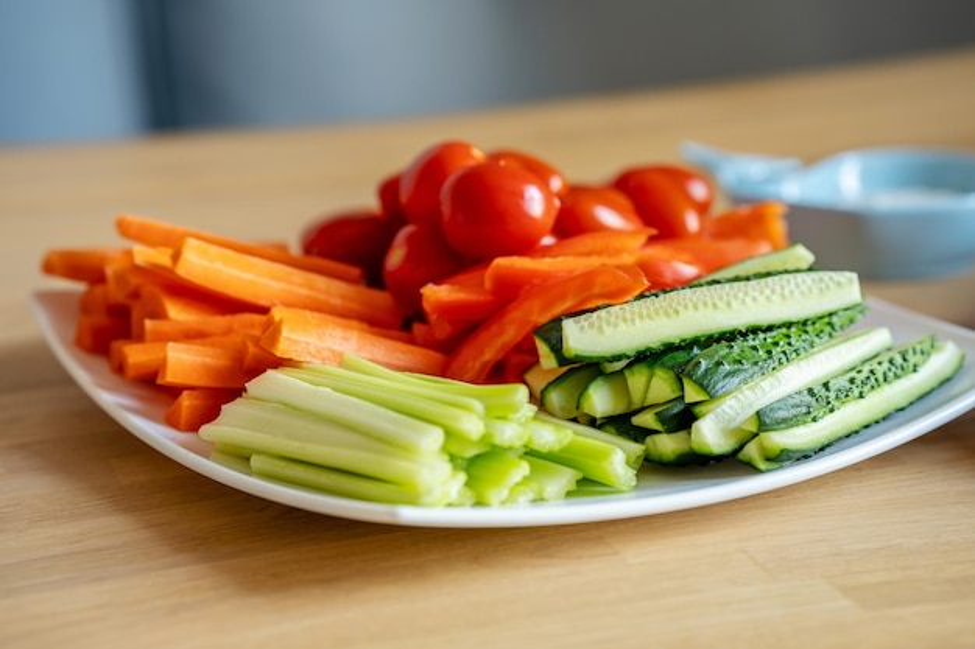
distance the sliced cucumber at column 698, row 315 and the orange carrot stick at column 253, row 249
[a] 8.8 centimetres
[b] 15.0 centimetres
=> b
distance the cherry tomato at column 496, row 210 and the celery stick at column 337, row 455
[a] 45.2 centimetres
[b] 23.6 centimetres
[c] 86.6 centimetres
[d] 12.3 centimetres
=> d
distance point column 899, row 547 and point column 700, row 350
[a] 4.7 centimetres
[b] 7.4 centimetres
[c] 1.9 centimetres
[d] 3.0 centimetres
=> b
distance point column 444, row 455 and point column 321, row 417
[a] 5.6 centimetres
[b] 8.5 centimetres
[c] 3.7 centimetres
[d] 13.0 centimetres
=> c
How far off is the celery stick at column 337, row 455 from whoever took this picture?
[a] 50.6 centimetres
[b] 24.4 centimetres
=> a
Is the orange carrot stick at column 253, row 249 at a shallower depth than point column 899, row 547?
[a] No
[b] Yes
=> a
